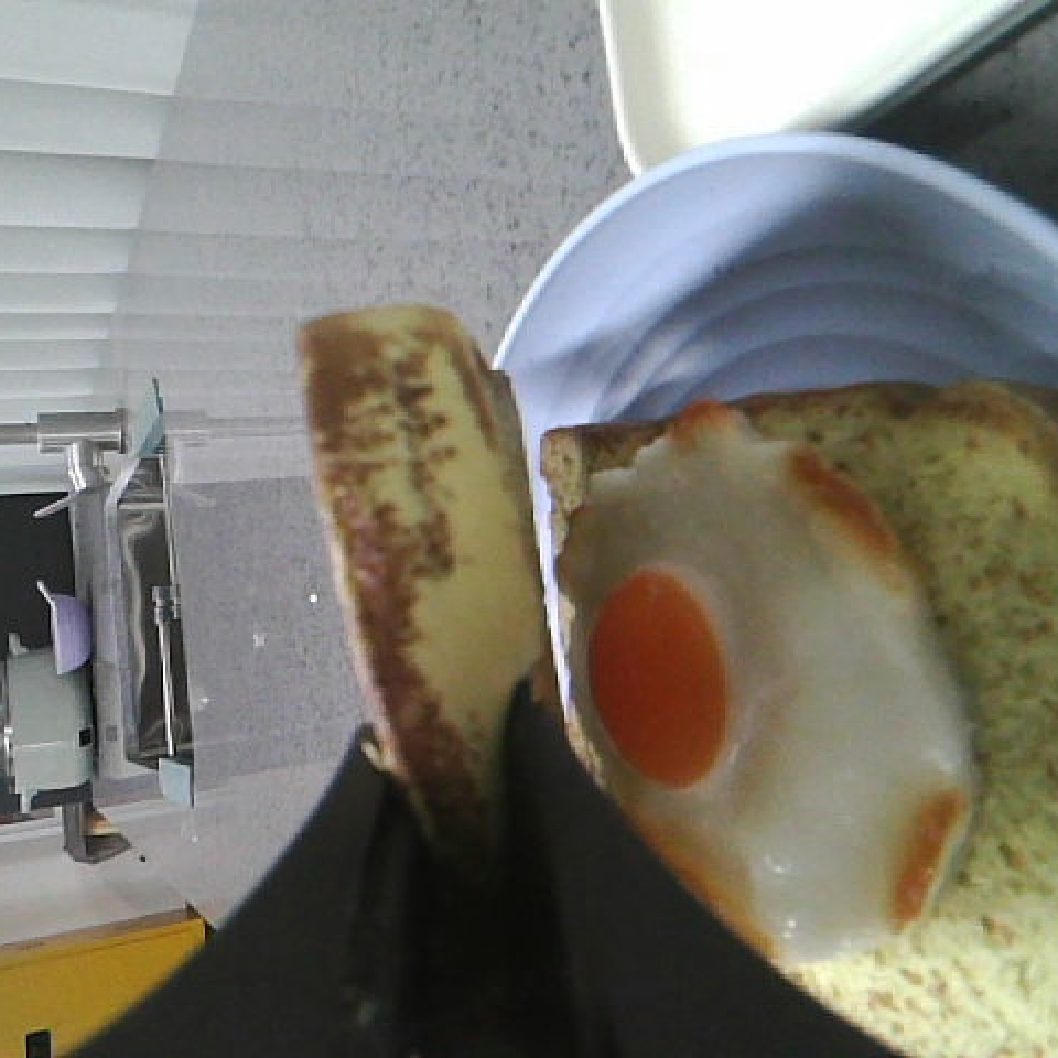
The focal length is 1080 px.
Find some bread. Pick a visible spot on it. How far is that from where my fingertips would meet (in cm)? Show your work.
Where the fingertips would meet: at (466, 801), depth ≈ 11.7 cm
Bread: at (413, 424), depth ≈ 10.7 cm
Forward = object depth - fingertip depth = 10.7 - 11.7 = -1.0 cm
Right of the fingertips ≈ -0.6 cm
Down from the fingertips ≈ -4.0 cm
Distance = sqrt(forward^2 + right^2 + down^2) = sqrt((-1.0)^2 + (-0.6)^2 + (-4.0)^2) = 4.2 cm
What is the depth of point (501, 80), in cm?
31.3
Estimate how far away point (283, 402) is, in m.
0.55
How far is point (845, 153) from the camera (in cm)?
14.8
